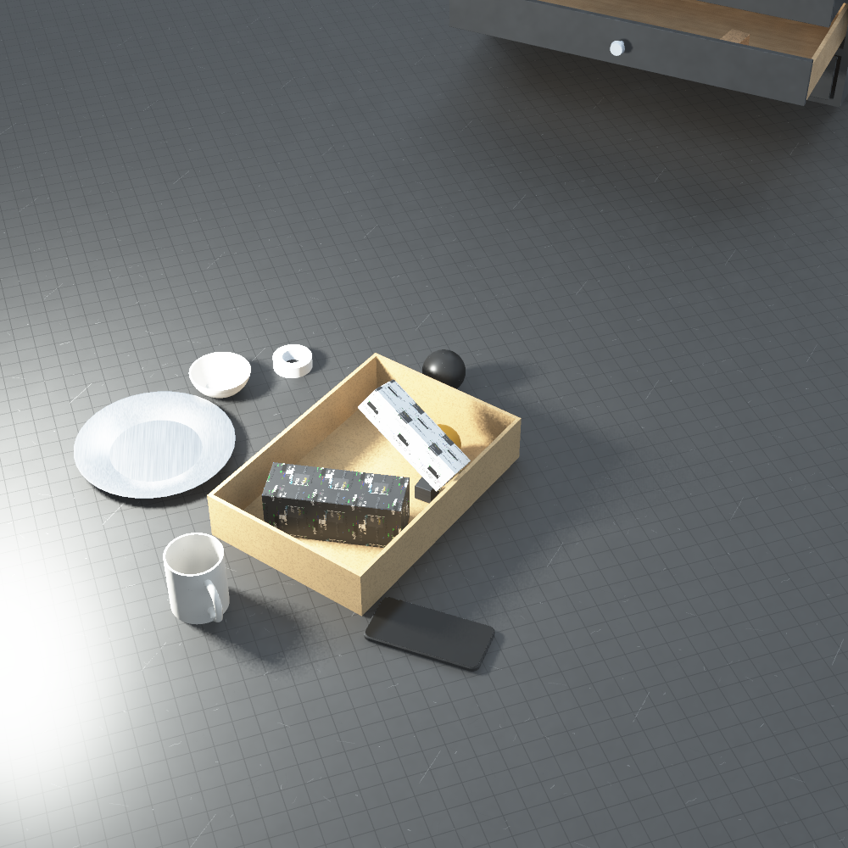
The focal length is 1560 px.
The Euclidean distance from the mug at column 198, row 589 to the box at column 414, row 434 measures 0.37 meters.
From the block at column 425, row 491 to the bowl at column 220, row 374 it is 0.42 meters.
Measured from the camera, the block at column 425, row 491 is 2.19 meters away.
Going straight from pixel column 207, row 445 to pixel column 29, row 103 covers 1.11 meters.
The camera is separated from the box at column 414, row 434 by 2.13 meters.
